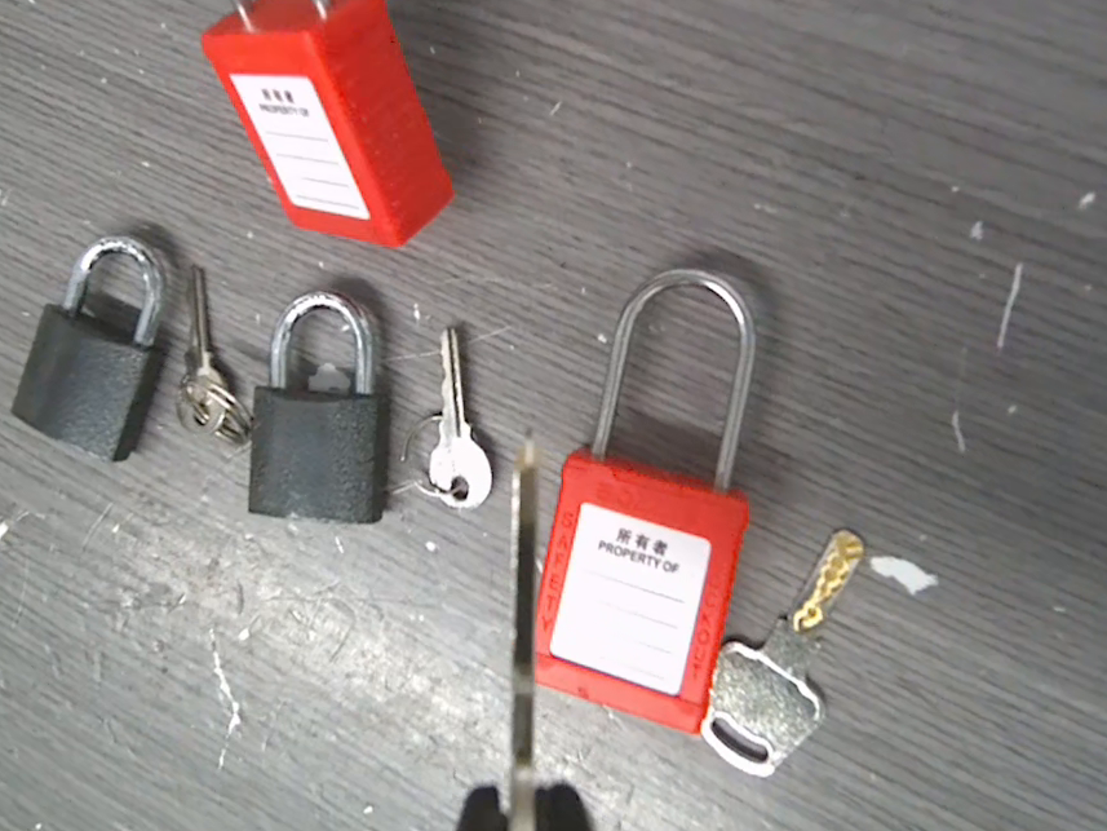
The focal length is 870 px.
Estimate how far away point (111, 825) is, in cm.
22.5
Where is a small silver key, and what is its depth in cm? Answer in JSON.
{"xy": [770, 708], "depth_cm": 18.8}
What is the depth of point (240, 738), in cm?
21.7
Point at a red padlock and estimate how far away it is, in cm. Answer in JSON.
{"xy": [649, 531], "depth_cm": 17.6}
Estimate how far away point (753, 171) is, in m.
0.194
